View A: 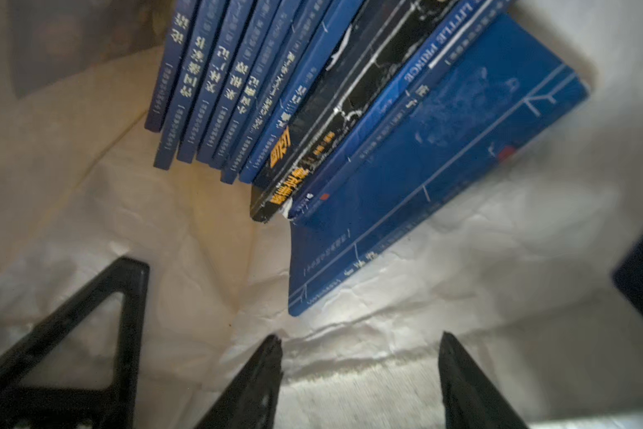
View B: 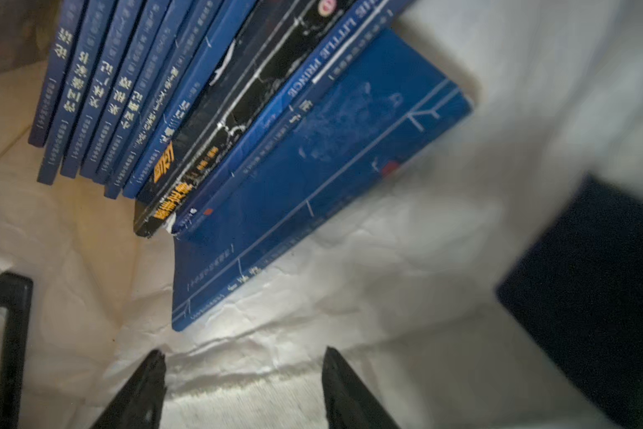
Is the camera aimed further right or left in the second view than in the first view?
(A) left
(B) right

(B)

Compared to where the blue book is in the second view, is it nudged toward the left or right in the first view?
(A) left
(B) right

(B)

